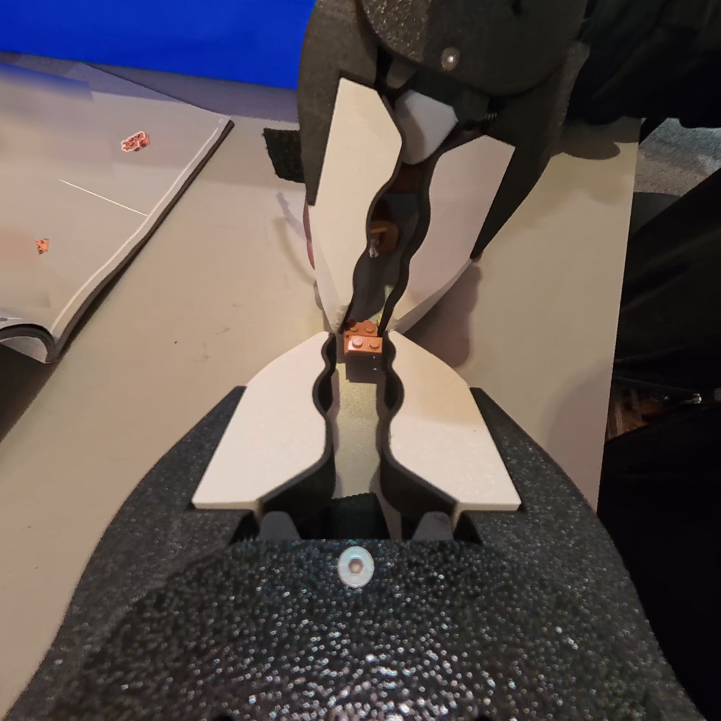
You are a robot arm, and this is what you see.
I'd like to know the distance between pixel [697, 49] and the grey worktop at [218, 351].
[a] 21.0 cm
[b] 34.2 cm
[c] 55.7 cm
b
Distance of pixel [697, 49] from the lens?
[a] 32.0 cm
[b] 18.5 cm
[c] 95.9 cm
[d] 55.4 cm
b
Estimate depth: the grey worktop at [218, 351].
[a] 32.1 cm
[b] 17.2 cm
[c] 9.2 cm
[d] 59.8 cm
b
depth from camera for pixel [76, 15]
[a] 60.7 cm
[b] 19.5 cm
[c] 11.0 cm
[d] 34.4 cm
b
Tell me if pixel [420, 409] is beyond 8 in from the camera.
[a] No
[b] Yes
a
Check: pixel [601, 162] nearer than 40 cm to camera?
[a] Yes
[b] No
a
